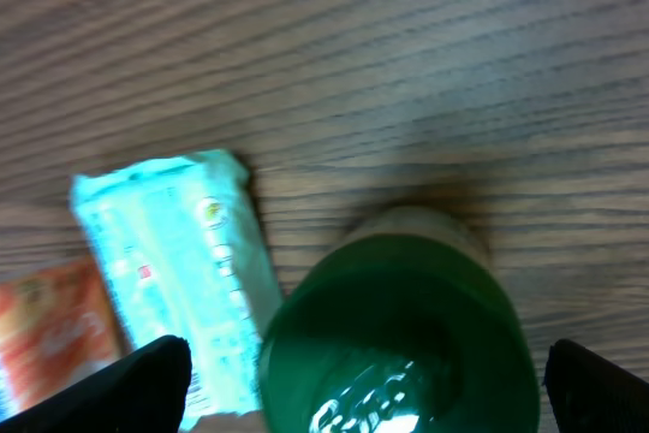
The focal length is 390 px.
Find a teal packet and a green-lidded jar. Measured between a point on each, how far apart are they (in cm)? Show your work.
Teal packet: at (164, 212), depth ≈ 15.2 cm
Green-lidded jar: at (396, 356), depth ≈ 8.5 cm
Offset in the image plane ≈ 9.2 cm
Depth offset = 15.2 - 8.5 = 6.7 cm
Distance = sqrt(offset in the image plane^2 + depth offset^2) = sqrt(9.2^2 + 6.7^2) = 11.4 cm
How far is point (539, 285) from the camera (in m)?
0.16
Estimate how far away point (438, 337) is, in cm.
8.4
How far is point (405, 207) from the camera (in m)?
0.16
